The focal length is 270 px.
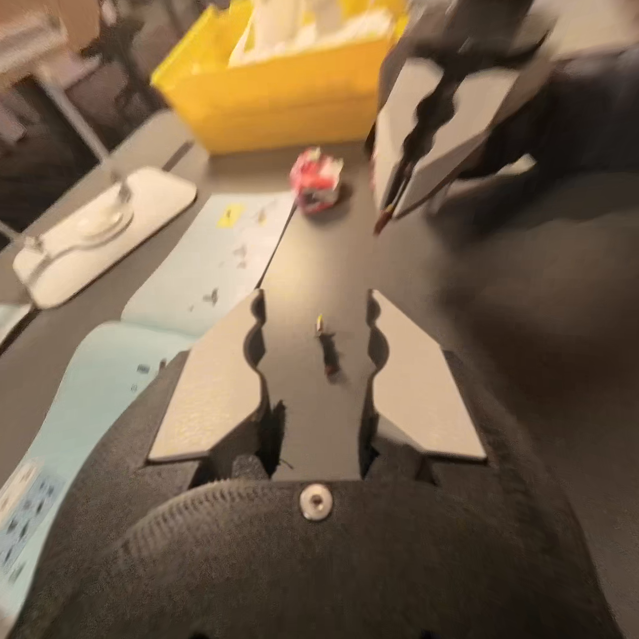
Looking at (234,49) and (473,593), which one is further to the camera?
(234,49)

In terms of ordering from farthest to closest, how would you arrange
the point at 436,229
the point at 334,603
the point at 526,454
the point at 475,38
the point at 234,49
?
the point at 234,49, the point at 436,229, the point at 475,38, the point at 526,454, the point at 334,603

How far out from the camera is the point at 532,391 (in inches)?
6.54

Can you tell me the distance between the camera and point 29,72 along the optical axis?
0.814ft

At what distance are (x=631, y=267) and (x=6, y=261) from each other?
26.39 inches

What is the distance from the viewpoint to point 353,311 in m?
0.220

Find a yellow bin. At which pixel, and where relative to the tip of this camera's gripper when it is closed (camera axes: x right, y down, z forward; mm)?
(276, 104), offset (-52, -245, 172)

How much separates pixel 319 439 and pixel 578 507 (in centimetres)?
13.8

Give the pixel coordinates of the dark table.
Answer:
(449,345)

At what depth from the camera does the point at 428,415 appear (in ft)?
0.232

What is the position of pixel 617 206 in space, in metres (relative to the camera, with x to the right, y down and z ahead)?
(0.247, -0.093, 0.222)

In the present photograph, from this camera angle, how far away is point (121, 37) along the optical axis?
1.945 meters

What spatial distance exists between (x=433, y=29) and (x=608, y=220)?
199 mm

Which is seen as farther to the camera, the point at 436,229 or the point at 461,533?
the point at 436,229

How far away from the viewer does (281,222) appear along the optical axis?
0.964 ft

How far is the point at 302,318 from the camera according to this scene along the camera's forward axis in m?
0.226

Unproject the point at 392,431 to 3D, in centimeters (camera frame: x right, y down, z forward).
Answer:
(1.8, 2.8, 6.8)

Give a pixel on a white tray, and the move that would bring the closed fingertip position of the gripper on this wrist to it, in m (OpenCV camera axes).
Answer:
(104, 224), offset (-0.274, -0.105, 0.189)

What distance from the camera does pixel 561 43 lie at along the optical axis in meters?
0.360

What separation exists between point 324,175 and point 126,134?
2979 mm
